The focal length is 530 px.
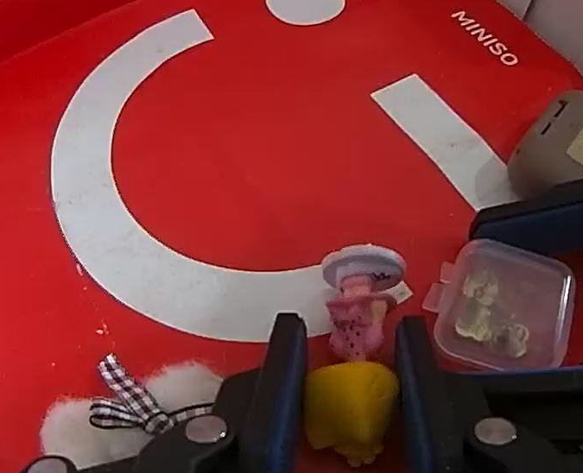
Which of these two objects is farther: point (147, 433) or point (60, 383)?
point (60, 383)

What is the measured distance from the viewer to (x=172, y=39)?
7.24 inches

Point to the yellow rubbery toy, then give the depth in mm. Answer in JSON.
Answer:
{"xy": [352, 411], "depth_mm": 104}

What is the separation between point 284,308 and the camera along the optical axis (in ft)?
0.447

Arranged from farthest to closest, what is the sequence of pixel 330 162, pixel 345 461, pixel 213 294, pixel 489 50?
pixel 489 50, pixel 330 162, pixel 213 294, pixel 345 461

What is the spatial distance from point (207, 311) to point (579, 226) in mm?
99

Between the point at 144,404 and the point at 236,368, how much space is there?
0.091ft

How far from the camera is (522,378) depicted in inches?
3.80

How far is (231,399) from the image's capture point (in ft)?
0.310

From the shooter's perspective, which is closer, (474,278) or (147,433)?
(147,433)

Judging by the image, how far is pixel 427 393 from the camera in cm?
9.0

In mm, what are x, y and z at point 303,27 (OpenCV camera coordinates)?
(3, -79, 191)

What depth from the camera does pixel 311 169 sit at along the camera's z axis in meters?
0.159

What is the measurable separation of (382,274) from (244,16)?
12.2 cm

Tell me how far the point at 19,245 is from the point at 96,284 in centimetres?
2.9

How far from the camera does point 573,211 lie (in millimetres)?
120

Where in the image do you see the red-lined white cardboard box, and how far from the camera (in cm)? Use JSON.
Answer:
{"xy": [195, 152], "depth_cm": 16.1}

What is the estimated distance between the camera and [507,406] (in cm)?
9.8

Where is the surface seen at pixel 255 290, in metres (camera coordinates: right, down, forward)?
(-0.010, 0.014, 0.139)

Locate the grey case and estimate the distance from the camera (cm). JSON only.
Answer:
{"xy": [575, 143], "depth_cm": 14.0}
